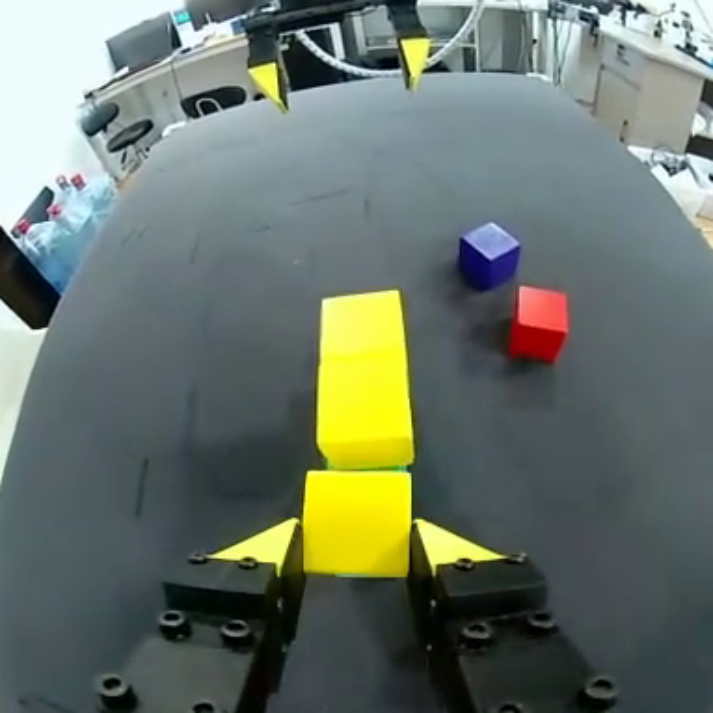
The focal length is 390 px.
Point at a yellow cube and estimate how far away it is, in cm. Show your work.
Position in the image: (356, 509)
Edge pixels: (302, 524), (410, 524)
Span in pixels = 410 − 302 = 108 px
Physical span ≈ 3.1 cm
Distance = focal length × physical span / span in pixels = 390 × 3.1 / 108 = 11.2 cm
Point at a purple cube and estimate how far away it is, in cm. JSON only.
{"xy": [488, 261], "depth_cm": 23.4}
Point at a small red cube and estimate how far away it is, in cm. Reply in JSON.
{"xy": [542, 311], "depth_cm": 20.7}
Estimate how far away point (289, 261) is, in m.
0.30
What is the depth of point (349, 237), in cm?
30.6
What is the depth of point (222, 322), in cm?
28.1
